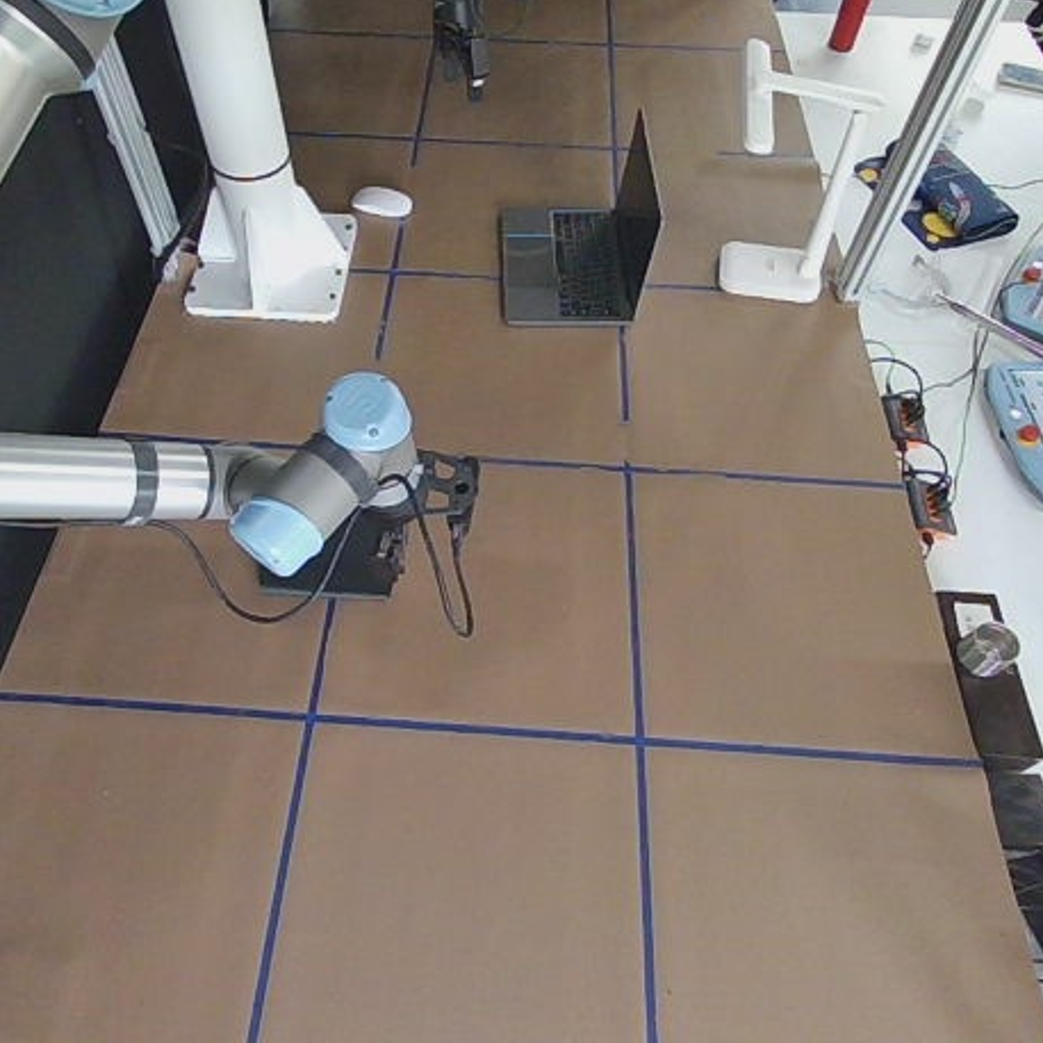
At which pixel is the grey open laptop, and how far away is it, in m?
(575, 267), 1.474 m
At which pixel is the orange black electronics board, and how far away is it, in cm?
(927, 497), 128.9 cm
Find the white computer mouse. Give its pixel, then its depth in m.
(383, 201), 1.561 m
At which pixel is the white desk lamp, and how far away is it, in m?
(757, 269), 1.454 m
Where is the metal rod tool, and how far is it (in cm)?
(980, 317), 155.5 cm
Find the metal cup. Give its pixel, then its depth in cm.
(987, 650), 108.1 cm
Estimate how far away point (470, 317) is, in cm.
141.5
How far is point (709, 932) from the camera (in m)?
0.891
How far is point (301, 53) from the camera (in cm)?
189.8
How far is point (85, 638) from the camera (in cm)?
108.4
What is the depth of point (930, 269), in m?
1.643
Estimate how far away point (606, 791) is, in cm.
97.4
